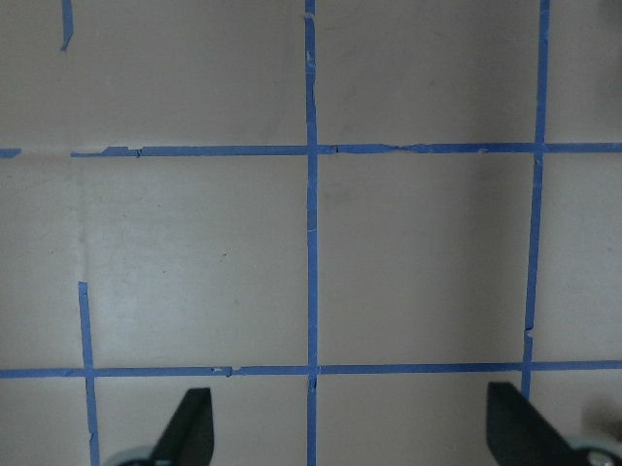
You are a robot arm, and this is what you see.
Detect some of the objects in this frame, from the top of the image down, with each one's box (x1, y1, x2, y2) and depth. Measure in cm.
- blue tape: [61, 0, 74, 51]; 45.2 cm
- blue tape: [304, 0, 319, 466]; 50.5 cm
- blue tape: [545, 143, 622, 153]; 47.3 cm
- blue tape: [71, 146, 307, 158]; 46.9 cm
- blue tape: [0, 149, 21, 159]; 46.7 cm
- blue tape: [78, 282, 100, 466]; 48.9 cm
- blue tape: [532, 360, 622, 371]; 50.4 cm
- blue tape: [0, 368, 85, 379]; 49.8 cm

